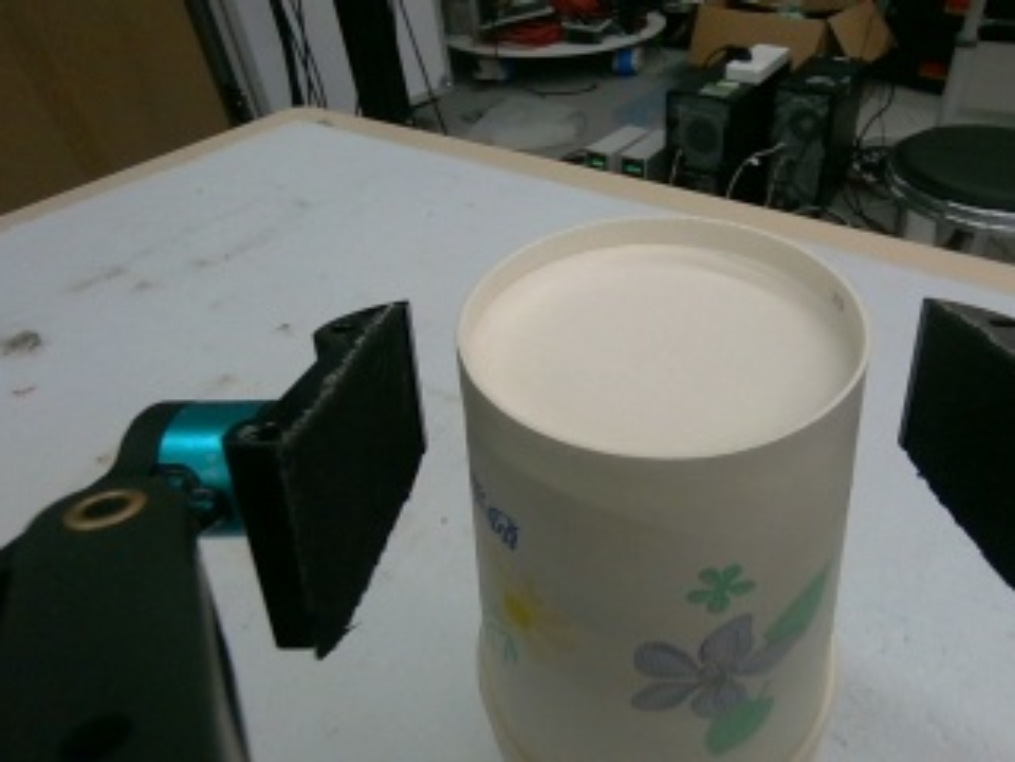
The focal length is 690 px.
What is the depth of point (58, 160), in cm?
159.9
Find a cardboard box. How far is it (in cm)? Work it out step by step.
Position in the image: (848, 36)
Endpoints: (692, 36), (885, 32)
Apparent span = √((885 - 692)² + (36 - 32)²) = 193 px
Actual span ≈ 72.6 cm
Depth = focal length · actual span / apparent span = 690 · 72.6 / 193 = 259.6 cm
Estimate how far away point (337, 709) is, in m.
0.238
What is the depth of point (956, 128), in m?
1.189
